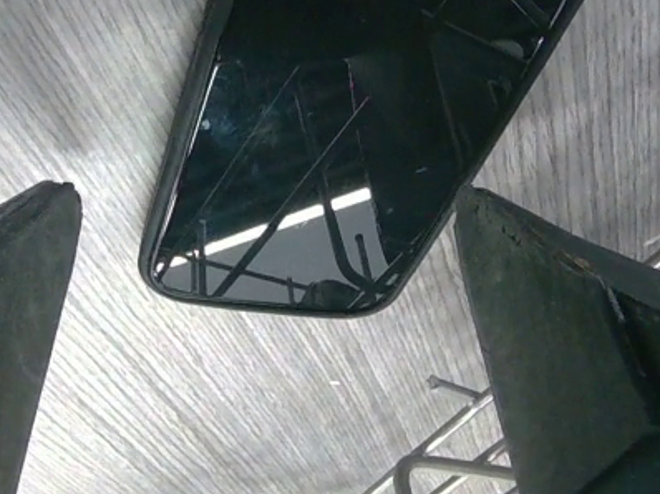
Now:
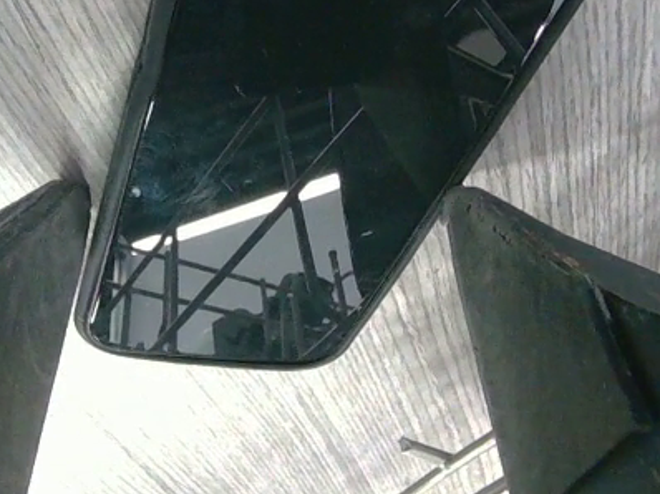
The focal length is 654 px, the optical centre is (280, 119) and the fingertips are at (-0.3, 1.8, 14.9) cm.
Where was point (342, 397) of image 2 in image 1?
[388, 352]
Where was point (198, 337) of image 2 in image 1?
[246, 290]
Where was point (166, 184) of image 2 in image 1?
[234, 117]
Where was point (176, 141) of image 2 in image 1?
[245, 72]
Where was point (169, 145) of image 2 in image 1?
[240, 75]
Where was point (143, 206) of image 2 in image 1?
[212, 139]
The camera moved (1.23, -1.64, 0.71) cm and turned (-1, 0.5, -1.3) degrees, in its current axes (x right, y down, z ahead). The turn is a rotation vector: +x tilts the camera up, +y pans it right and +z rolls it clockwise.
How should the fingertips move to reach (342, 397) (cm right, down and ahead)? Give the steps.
Same point in image 1: (388, 352)
Lens distortion: small
Without the rotation = (388, 352) rotated by (1, -0.5, 1.3) degrees = (376, 341)
Shift in y = 341 - 397 = -56 px
Pixels from centre = 341 - 119 = 222 px
Depth = (focal length · move down - pixels from centre · move ahead) / shift = (654 · (-1.64) - 222 · 0.71) / (-56) = (-1072.56 - 157.62) / (-56) = -1230.18 / (-56) = 22.0 cm
Right of the camera = (x - centre x) · depth / focal length = (342 - 280) · 22.0 / 654 = 2.1 cm
Down from the camera = (y - centre y) · depth / focal length = (397 - 119) · 22.0 / 654 = 9.4 cm
From the fingertips = (right, down, depth) - fingertips = (2.1, 9.4, 22.0) - (-0.3, 1.8, 14.9) = (2.4, 7.6, 7.1) cm
Is that point where the fingertips would close? no
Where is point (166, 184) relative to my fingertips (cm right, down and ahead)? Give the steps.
Same point in image 1: (234, 117)
Lens distortion: small
Without the rotation = (234, 117) rotated by (1, -0.5, 1.3) degrees = (228, 104)
Shift in y = 104 - 184 = -80 px
Pixels from centre = 104 - 119 = -15 px
Depth = (focal length · move down - pixels from centre · move ahead) / shift = (654 · (-1.64) - (-15) · 0.71) / (-80) = (-1072.56 - (-10.65)) / (-80) = -1061.91 / (-80) = 13.3 cm
Right of the camera = (x - centre x) · depth / focal length = (166 - 280) · 13.3 / 654 = -2.3 cm
Down from the camera = (y - centre y) · depth / focal length = (184 - 119) · 13.3 / 654 = 1.3 cm
From the fingertips = (right, down, depth) - fingertips = (-2.3, 1.3, 13.3) - (-0.3, 1.8, 14.9) = (-2.0, -0.5, -1.6) cm
Is that point where the fingertips would close? maybe
